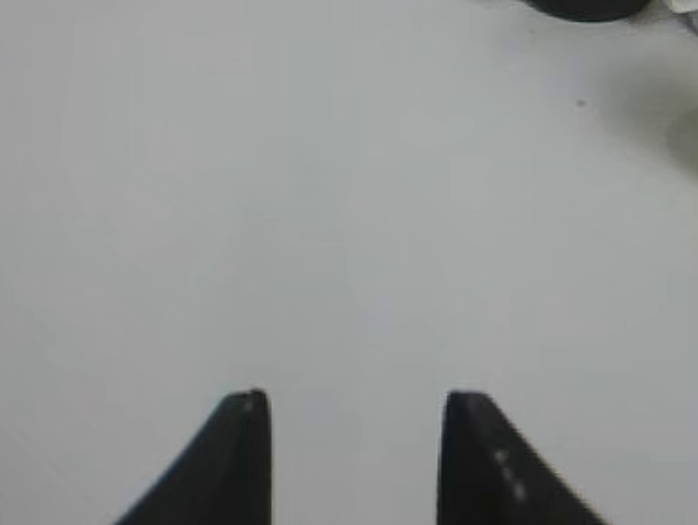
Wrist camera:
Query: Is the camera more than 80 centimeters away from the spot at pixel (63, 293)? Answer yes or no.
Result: No.
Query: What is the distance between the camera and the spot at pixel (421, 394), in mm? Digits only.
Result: 398
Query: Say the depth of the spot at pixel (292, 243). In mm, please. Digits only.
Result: 457
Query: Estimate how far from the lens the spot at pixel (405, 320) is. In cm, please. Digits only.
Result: 42.5
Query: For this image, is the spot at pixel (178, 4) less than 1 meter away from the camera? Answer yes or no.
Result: Yes.
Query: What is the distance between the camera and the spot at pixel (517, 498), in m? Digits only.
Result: 0.091
